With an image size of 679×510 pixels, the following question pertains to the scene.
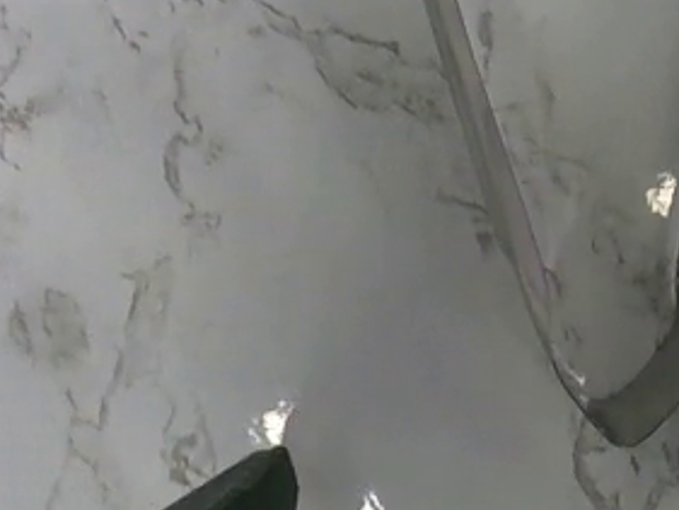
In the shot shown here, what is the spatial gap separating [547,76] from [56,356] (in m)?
0.09

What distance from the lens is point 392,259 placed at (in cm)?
15.1

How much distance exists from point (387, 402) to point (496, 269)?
0.03 metres

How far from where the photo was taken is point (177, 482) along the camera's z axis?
0.527 feet

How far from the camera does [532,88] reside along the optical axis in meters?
0.14

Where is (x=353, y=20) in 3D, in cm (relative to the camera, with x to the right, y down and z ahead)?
(0.3, -3.5, 15.0)

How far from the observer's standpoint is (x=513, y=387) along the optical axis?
0.488 ft

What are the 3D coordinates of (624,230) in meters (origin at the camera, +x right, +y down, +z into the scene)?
(0.044, -0.004, 0.144)

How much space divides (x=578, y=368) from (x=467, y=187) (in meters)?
0.03

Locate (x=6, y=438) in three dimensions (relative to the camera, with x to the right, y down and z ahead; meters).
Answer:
(-0.054, 0.031, 0.166)

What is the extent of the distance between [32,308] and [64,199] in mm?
18

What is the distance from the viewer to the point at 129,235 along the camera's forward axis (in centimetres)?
15.9

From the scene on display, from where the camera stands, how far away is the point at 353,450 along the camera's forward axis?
0.15 metres

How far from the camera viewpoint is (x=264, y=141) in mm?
154

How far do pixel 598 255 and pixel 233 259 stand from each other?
0.189 feet

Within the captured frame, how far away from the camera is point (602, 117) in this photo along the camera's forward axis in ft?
0.47

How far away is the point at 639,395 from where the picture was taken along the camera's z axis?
0.476ft

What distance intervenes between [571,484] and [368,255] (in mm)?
49
